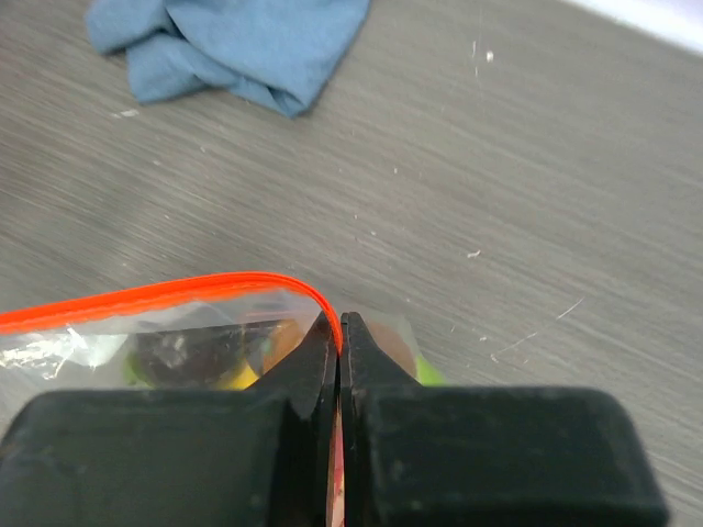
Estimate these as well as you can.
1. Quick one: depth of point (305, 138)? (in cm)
39.7
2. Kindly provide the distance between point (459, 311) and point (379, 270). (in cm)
7.5
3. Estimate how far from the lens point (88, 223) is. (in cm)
36.8
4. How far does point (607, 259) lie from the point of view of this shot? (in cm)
37.6
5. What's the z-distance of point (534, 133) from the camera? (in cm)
40.7
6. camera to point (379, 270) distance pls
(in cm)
36.6
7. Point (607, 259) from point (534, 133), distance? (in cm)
13.5
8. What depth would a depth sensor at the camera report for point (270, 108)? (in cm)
39.9
